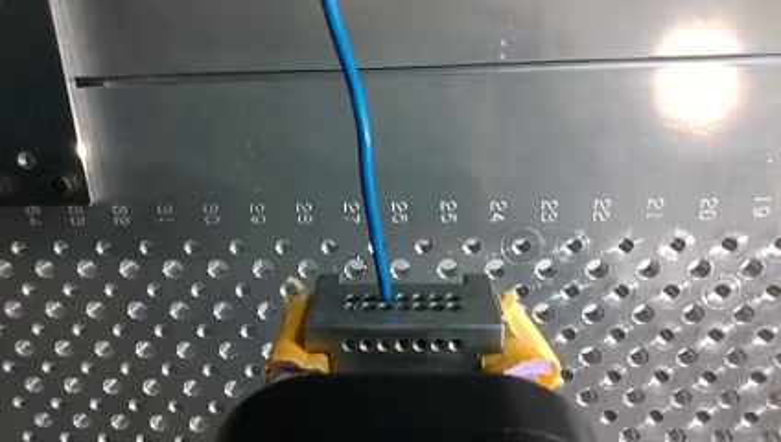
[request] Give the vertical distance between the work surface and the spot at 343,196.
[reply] 0 mm
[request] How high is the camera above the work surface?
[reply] 218 mm
